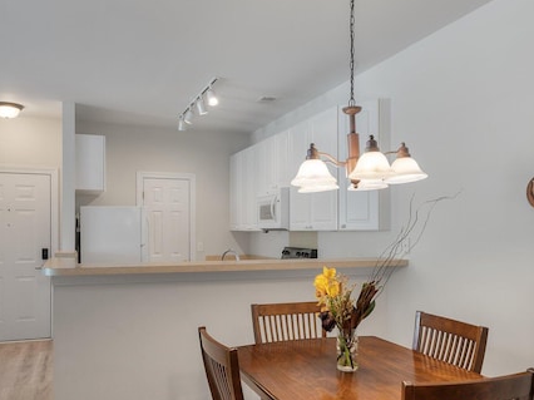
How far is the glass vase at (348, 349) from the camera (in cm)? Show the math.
Endpoints: (354, 330), (355, 371)
True span ≈ 15.9 cm
Span in the image = √((355 - 354)² + (371 - 330)²) = 41 px
Focal length ≈ 500 px
Depth = focal length × true span / span in the image = 500 × 15.9 / 41 = 193.9 cm
